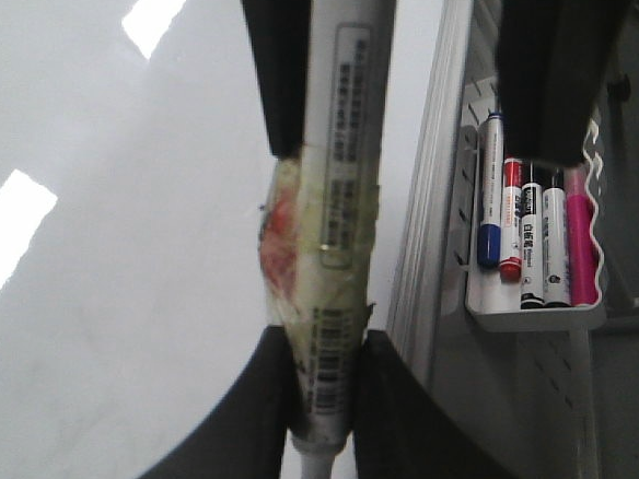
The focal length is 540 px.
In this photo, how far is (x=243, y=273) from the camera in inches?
8.28

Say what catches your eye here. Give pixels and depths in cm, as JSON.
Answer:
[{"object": "white tray", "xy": [534, 314], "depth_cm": 36.1}, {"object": "white marker pen", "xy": [344, 193], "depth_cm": 9.0}]

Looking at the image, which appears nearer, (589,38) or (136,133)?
(589,38)

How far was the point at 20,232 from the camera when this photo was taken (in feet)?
0.65

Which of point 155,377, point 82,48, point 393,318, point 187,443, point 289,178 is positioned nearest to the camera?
point 187,443

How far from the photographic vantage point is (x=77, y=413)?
172 millimetres

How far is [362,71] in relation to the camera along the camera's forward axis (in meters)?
0.08

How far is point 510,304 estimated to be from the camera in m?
0.38

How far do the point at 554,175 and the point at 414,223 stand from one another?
233 mm

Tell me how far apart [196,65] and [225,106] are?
0.03 meters

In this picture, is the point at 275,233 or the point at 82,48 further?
the point at 82,48

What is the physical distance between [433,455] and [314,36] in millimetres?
62

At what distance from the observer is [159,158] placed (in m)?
0.23

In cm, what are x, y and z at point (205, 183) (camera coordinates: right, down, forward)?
(-4.8, -2.4, 22.8)

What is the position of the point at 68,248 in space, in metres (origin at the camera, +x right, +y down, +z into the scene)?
(-0.091, 0.003, 0.198)

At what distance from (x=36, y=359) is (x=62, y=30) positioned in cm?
15.9

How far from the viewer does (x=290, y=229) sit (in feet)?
0.33

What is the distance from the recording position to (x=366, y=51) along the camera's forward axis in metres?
0.08
